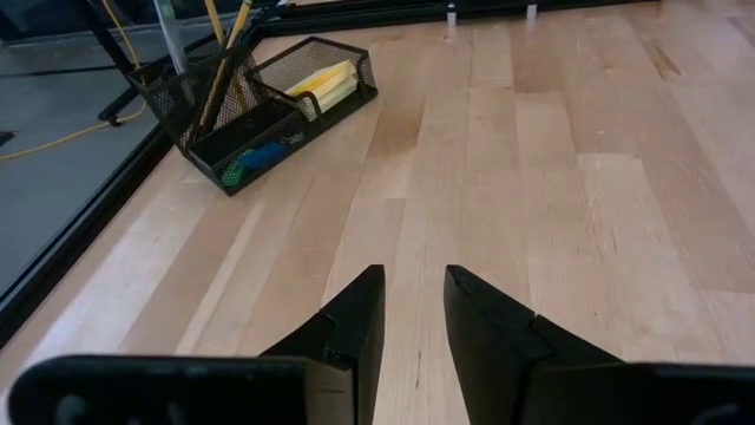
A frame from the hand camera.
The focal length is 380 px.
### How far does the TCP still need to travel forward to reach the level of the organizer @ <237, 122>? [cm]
About 31.4 cm.

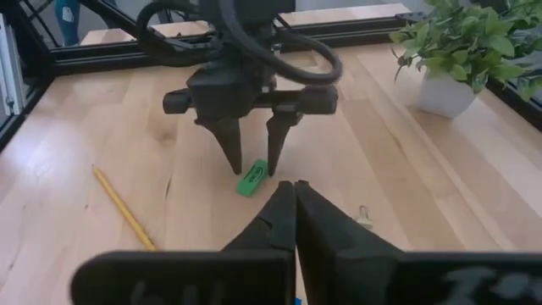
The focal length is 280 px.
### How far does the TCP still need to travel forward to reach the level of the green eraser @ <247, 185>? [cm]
About 17.9 cm.

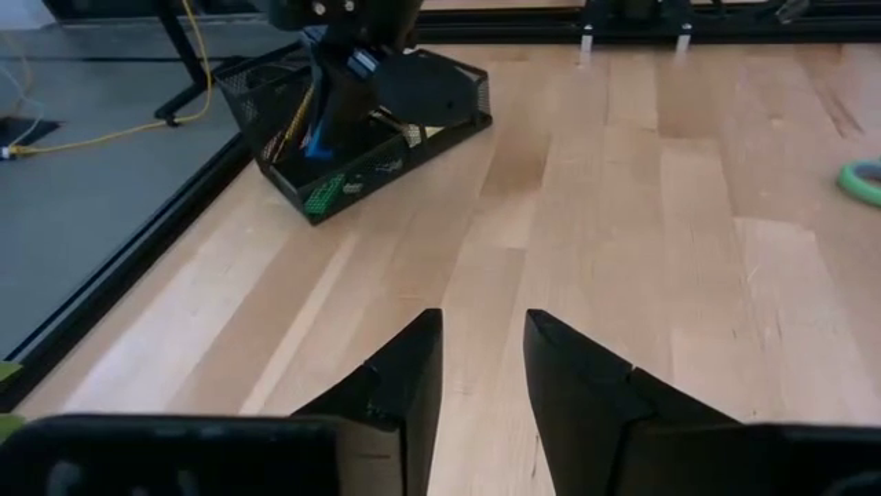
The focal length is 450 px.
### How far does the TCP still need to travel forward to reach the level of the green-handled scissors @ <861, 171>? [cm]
About 23.2 cm.

